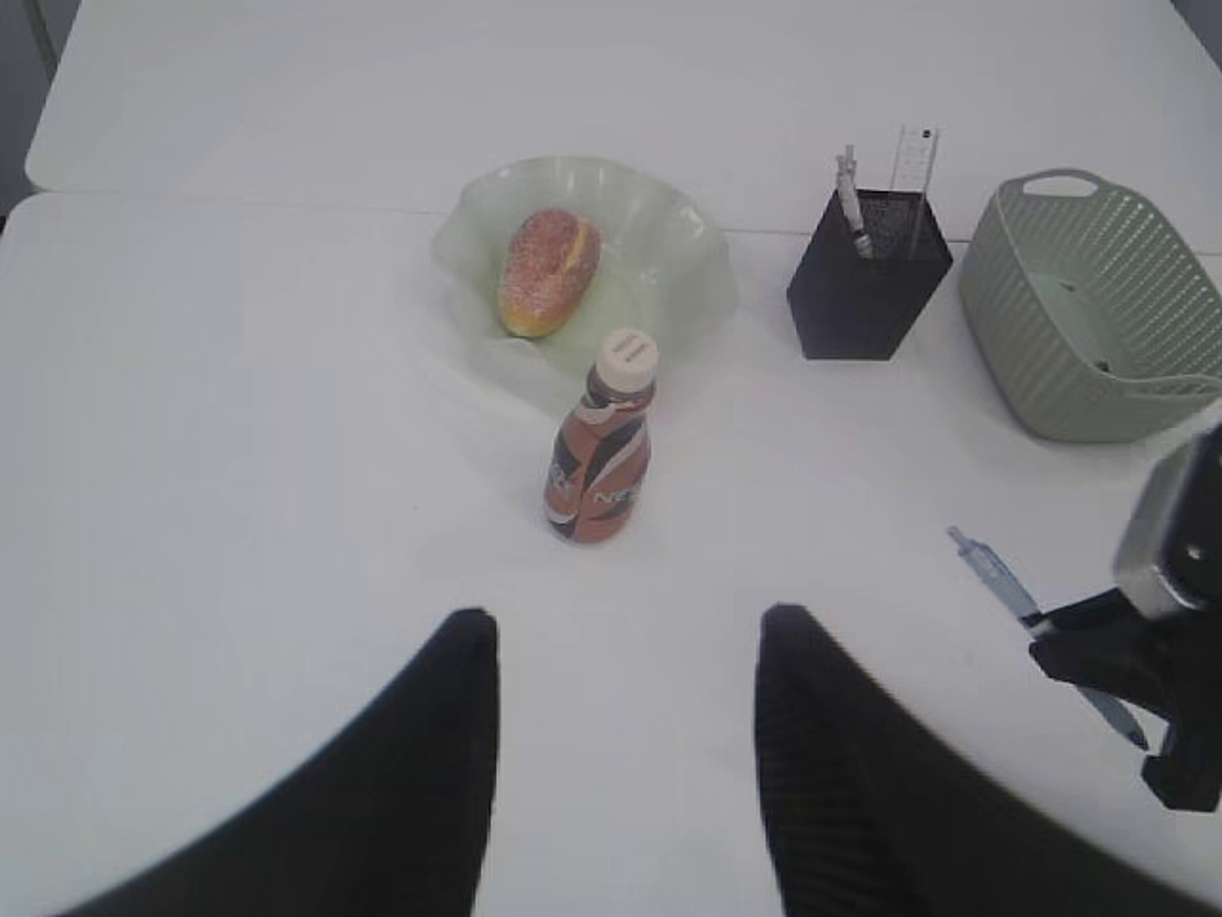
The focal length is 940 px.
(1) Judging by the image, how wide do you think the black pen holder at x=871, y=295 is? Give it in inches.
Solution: Looks like 3.7 in.
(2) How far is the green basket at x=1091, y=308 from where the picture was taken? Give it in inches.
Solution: Roughly 31.7 in from the viewpoint.
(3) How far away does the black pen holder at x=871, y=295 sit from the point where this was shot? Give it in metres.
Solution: It's 0.665 m away.
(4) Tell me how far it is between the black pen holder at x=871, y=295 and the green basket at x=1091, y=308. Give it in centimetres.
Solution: Roughly 26.4 cm.
